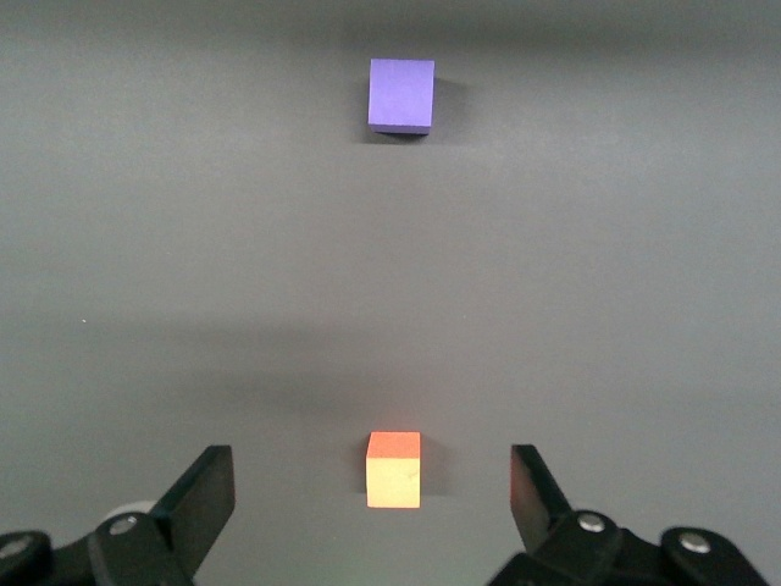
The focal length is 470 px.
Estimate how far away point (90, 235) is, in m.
0.55
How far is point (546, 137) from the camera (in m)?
0.50
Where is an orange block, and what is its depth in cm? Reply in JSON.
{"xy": [394, 451], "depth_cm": 53.7}
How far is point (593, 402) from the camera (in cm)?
55.6
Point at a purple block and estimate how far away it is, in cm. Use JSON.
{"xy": [399, 82], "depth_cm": 44.6}
